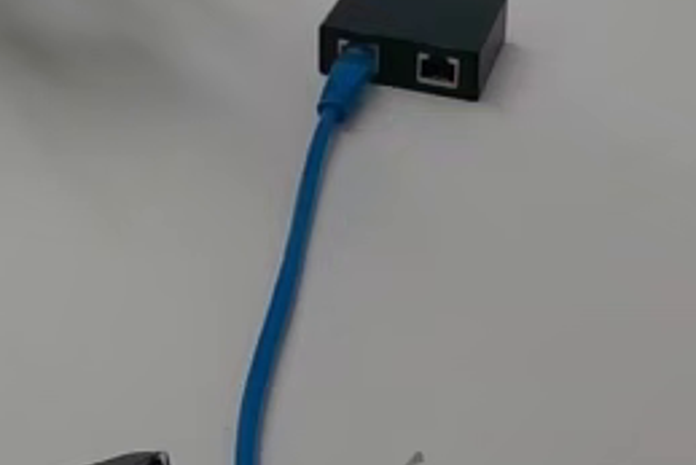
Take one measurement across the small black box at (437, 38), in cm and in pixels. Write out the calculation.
Physical span ≈ 5.5 cm
Edges: (325, 19), (500, 49)
Span in pixels = √((500 − 325)² + (49 − 19)²) = 178 px
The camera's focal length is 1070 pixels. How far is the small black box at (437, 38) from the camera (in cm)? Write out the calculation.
Distance from the camera = focal length × physical span / span in pixels = 1070 × 5.5 / 178 = 33.1 cm
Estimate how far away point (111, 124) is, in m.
0.31
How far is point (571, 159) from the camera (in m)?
0.31
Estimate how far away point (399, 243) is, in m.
0.28
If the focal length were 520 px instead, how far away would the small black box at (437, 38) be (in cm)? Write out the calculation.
Distance from the camera = focal length × physical span / span in pixels = 520 × 5.5 / 178 = 16.1 cm
